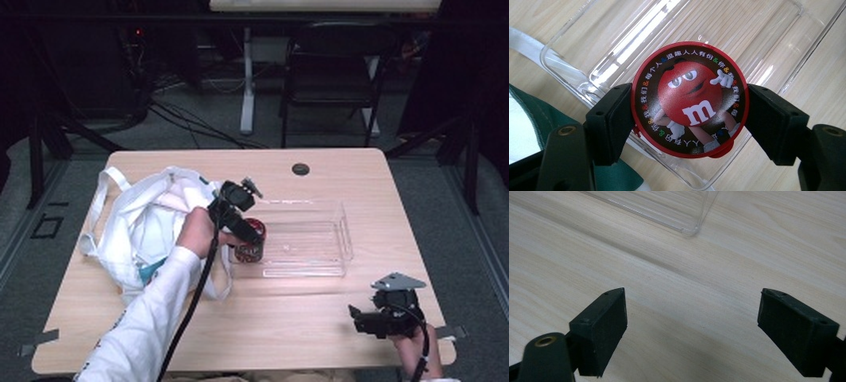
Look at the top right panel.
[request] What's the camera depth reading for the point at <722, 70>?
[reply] approximately 94 mm
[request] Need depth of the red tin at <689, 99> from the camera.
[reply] approximately 91 mm
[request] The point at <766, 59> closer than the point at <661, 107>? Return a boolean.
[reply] false
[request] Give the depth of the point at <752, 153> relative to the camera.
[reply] approximately 210 mm
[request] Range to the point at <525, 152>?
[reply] approximately 177 mm
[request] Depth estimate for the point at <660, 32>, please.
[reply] approximately 212 mm
